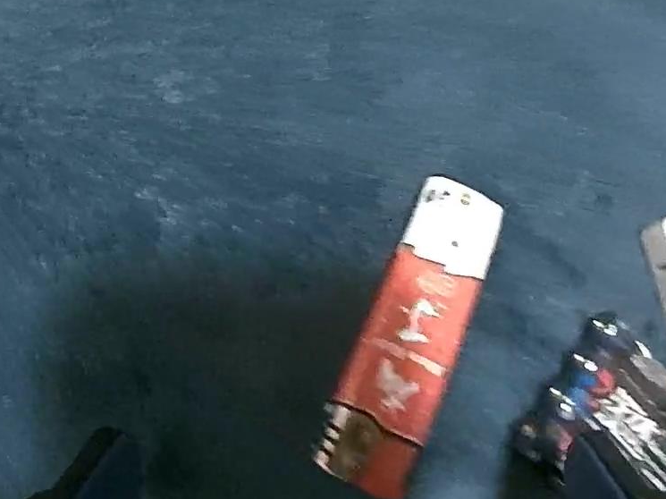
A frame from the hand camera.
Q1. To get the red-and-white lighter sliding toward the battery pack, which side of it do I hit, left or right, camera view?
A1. left

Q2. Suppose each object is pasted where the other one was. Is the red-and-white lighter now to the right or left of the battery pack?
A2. right

